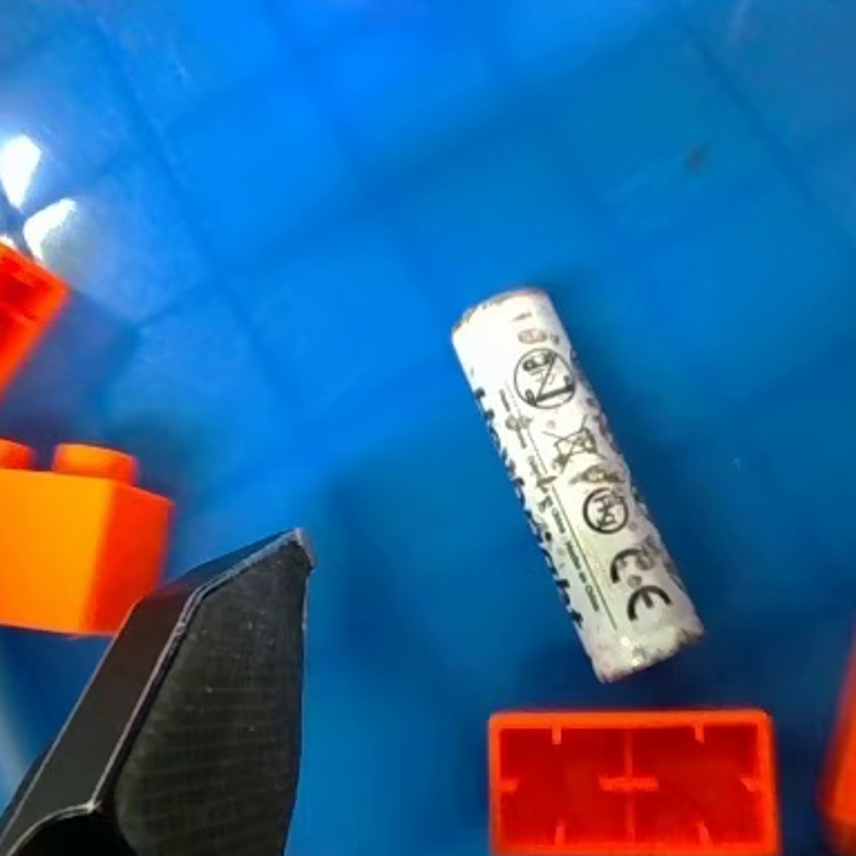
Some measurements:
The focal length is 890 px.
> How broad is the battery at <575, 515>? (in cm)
1.4 cm
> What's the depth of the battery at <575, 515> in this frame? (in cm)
11.4 cm
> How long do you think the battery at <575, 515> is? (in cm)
5.3 cm
